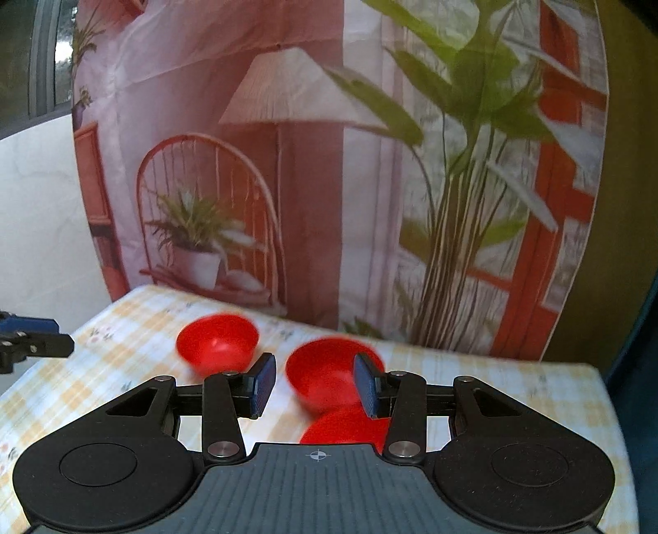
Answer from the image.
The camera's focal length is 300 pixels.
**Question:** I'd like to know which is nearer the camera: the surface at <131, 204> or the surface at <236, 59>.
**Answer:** the surface at <236, 59>

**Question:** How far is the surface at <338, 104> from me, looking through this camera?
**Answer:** 0.394 m

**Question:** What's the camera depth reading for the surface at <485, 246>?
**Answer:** 0.407 m

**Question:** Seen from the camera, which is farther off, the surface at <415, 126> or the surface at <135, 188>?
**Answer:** the surface at <135, 188>

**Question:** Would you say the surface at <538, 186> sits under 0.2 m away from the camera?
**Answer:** no

